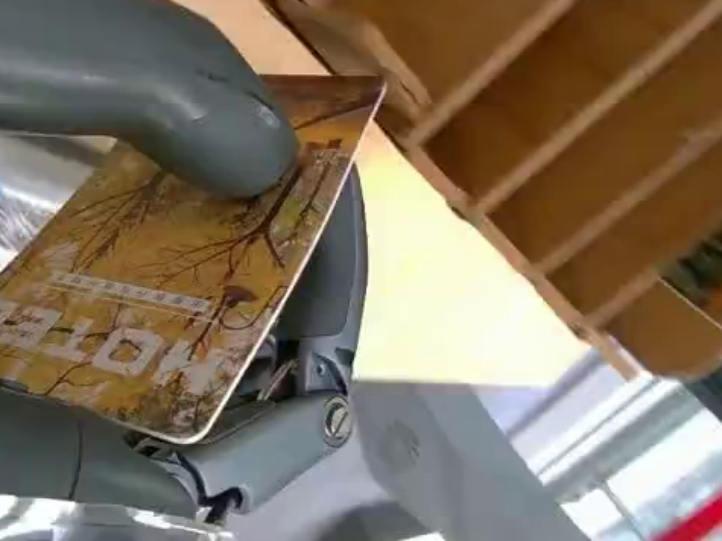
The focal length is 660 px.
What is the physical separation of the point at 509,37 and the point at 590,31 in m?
0.028

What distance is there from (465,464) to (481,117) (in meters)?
1.087

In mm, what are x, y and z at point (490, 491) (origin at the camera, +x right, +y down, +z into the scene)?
(210, 368, 1136)

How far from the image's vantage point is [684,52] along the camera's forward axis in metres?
0.158

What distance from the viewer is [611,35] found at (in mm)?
144

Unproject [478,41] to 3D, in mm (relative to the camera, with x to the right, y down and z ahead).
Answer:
(23, -45, 133)

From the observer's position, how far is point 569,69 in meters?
0.147

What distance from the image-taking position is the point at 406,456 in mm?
1248

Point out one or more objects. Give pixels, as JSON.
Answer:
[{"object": "golden-brown card", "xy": [155, 287]}]

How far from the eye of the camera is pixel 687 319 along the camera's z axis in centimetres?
19.4

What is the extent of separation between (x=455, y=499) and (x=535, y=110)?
111.6 centimetres

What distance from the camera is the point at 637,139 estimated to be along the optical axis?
0.159m

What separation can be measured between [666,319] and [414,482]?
1101 millimetres

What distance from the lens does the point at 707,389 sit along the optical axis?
2.907m

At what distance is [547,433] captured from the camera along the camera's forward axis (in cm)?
312.9
